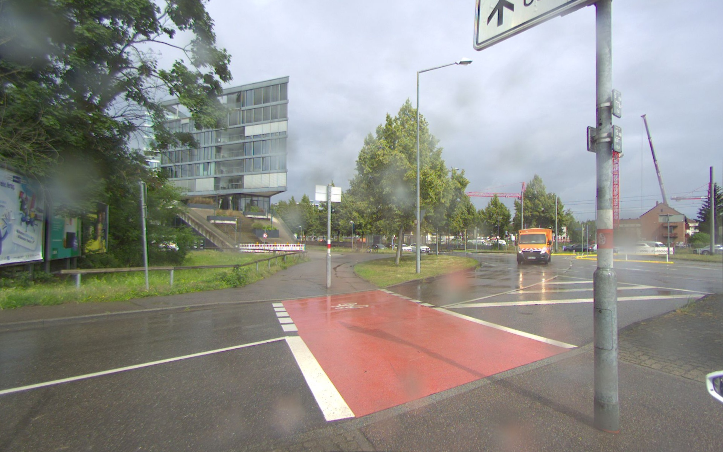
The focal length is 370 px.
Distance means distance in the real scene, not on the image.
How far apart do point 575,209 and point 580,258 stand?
40 centimetres

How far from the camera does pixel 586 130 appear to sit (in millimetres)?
3099

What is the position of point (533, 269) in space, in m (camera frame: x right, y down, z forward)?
(11.83, 2.71, 25.99)

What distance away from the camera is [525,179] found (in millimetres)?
76756

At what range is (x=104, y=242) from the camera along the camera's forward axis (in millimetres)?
20191

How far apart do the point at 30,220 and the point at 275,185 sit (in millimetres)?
53976

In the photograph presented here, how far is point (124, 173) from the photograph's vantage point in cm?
1546

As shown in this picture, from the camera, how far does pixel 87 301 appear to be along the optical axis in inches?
345

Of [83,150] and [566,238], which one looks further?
[83,150]

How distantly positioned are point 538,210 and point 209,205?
61472 mm

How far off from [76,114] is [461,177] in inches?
1023

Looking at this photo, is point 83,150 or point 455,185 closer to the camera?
point 83,150

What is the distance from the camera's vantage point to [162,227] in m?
23.1

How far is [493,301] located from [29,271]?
46.2 ft

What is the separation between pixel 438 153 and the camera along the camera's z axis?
29852mm

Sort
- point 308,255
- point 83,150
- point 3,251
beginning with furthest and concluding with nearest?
point 308,255 > point 83,150 > point 3,251

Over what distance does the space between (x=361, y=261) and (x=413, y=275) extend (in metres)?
9.62

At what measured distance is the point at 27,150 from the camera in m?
10.9

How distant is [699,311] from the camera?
7.22 m

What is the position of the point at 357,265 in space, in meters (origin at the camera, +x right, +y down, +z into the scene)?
(-0.40, 2.05, 21.41)

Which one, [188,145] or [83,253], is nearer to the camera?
[188,145]

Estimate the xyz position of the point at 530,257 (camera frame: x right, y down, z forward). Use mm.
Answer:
(11760, 1930, 26209)

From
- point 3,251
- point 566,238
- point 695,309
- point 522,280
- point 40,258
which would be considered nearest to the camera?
point 566,238
